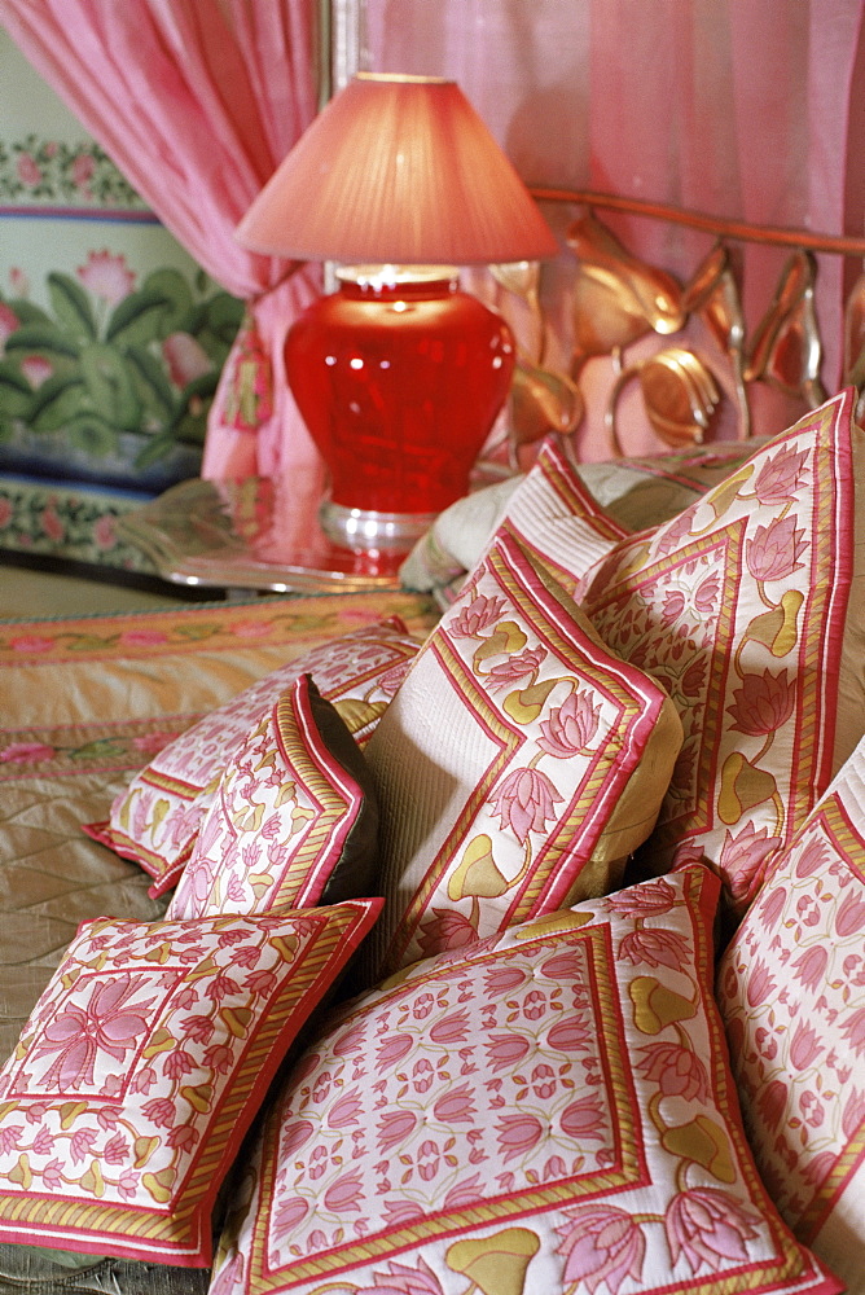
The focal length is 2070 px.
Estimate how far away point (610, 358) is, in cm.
274.0
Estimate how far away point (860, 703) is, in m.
1.56
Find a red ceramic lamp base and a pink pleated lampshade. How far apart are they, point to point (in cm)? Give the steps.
Red ceramic lamp base: at (396, 396), depth ≈ 263.2 cm
Pink pleated lampshade: at (398, 185), depth ≈ 254.2 cm
Gap across the image ≈ 24.9 cm
Depth gap = 263.2 - 254.2 = 9.0 cm
Straight-line distance = sqrt(gap across the image^2 + depth gap^2) = sqrt(24.9^2 + 9.0^2) = 26.5 cm
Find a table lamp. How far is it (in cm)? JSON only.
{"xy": [396, 295], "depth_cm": 266.2}
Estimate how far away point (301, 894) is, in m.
1.53
